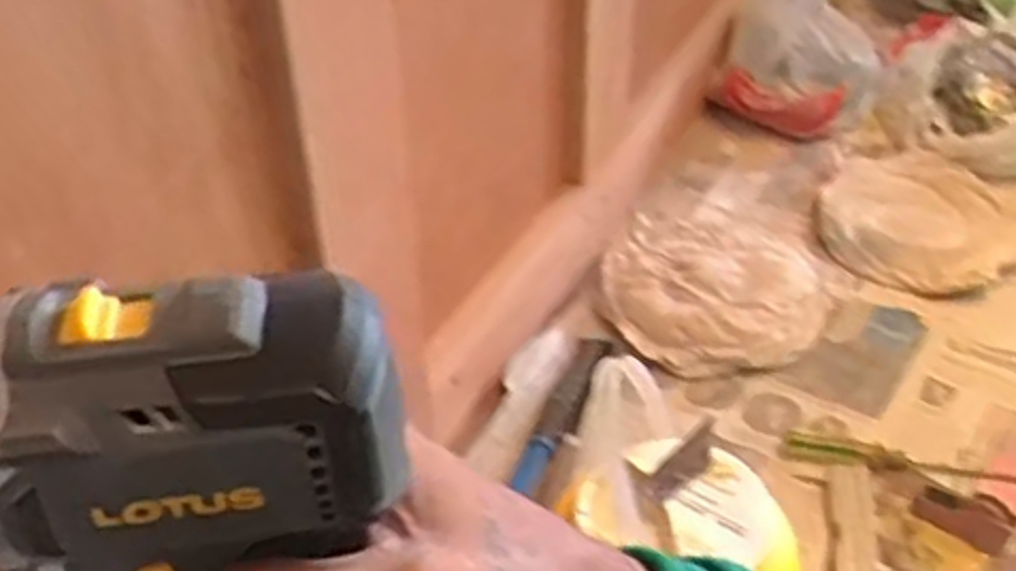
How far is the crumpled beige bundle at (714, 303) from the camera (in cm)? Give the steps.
Endpoints: (597, 291), (833, 293)
Real size ≈ 22.2 cm
Size in pixels = sqrt((833 - 597)^2 + (293 - 291)^2) = 236 px
Focal length ≈ 1180 px
Depth = focal length * real size / size in pixels = 1180 * 22.2 / 236 = 111.0 cm
